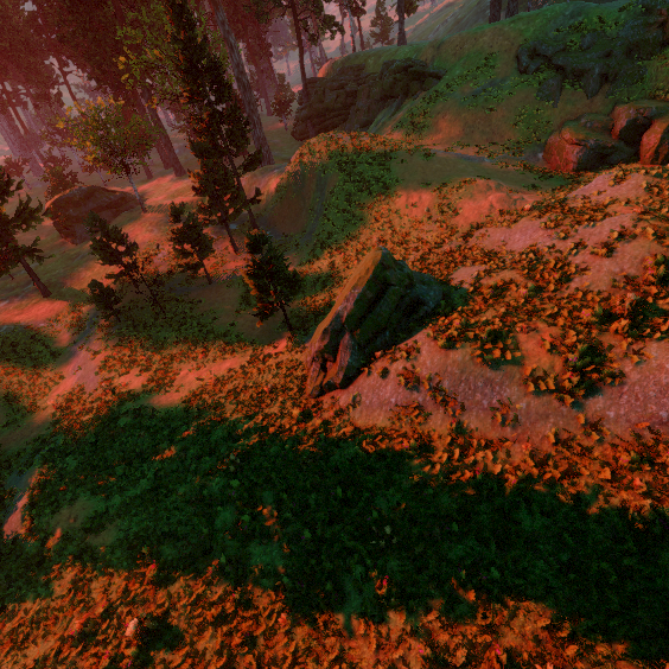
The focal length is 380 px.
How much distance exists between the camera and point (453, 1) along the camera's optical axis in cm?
7306

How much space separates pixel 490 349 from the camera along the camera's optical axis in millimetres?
10851

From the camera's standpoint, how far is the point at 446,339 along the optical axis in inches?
455

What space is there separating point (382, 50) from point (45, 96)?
51.4 m

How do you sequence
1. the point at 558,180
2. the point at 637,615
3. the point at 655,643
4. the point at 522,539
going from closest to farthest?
the point at 655,643 → the point at 637,615 → the point at 522,539 → the point at 558,180

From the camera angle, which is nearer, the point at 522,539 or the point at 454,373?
the point at 522,539

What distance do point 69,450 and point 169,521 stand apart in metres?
8.70

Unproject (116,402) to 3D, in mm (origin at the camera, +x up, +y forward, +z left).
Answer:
(-3695, 20227, 11747)

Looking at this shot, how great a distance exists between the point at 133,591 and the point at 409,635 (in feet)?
25.9

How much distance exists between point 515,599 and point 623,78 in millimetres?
32720

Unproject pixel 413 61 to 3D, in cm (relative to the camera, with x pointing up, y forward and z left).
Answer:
(2494, 3529, -717)

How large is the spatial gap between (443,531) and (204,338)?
1853 cm

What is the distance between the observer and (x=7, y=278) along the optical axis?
37401 millimetres

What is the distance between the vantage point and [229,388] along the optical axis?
60.9 feet

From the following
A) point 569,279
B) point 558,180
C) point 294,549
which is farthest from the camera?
point 558,180

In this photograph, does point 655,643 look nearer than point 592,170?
Yes

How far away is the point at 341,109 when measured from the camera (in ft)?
145

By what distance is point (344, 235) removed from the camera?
27.0 meters

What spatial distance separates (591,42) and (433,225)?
18.9 meters

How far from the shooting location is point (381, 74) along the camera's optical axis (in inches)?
1542

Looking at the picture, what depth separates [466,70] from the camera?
3153cm

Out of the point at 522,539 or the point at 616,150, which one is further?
the point at 616,150

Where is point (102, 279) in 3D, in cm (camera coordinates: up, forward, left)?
(482, 3324, 2044)
